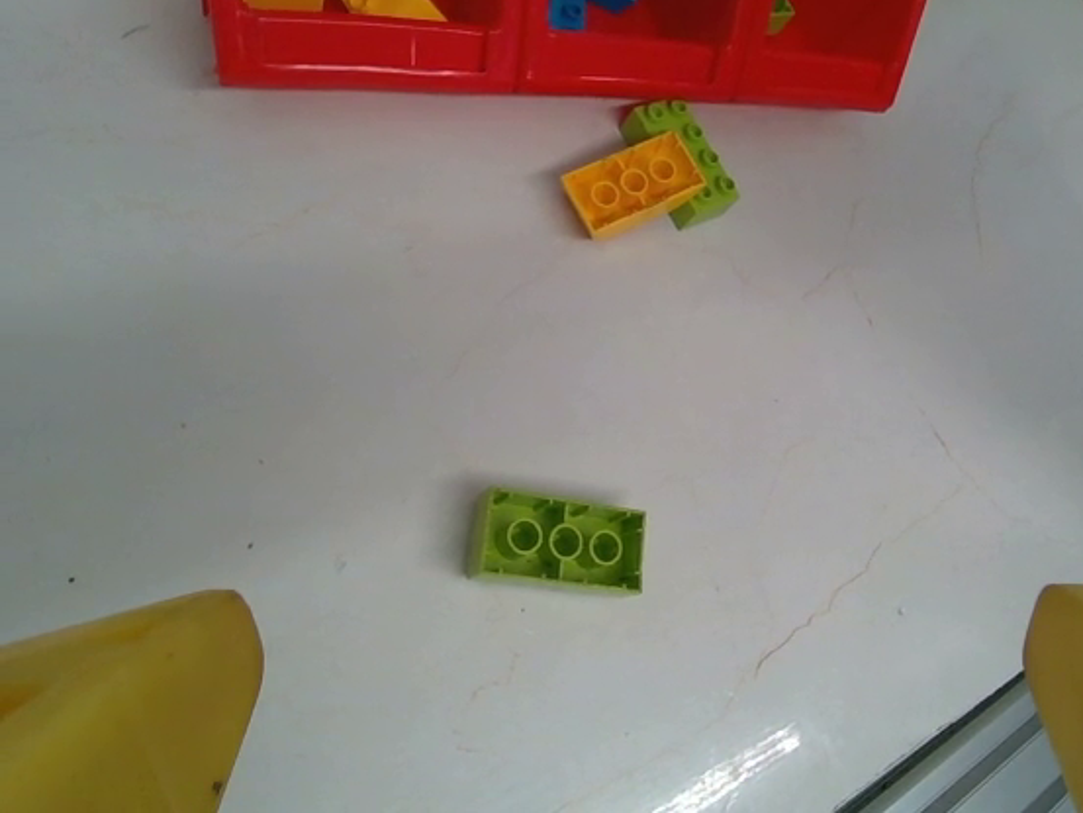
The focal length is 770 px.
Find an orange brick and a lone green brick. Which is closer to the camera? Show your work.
Orange brick: at (635, 185), depth ≈ 36.3 cm
Lone green brick: at (559, 539), depth ≈ 29.4 cm
Comparison: 29.4 < 36.3
Closer: lone green brick
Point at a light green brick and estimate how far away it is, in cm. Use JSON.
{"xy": [715, 187], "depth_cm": 38.7}
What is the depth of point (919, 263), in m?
0.463
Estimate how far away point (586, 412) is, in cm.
33.2
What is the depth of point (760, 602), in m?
0.336
